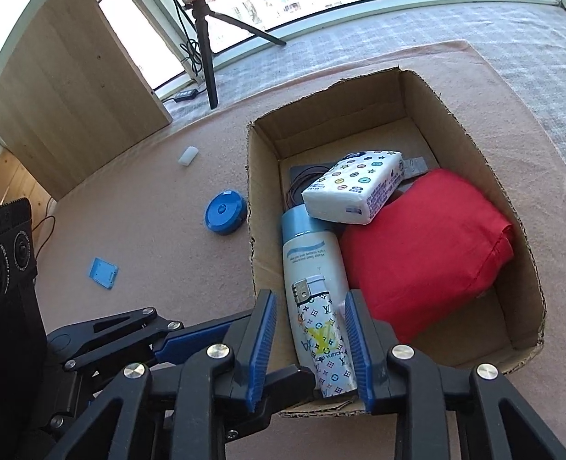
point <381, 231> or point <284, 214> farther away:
point <284, 214>
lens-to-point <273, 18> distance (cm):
46.6
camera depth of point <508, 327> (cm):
14.3
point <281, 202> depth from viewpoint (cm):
27.7
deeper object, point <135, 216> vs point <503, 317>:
point <135, 216>
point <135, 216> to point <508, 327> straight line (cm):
47.8
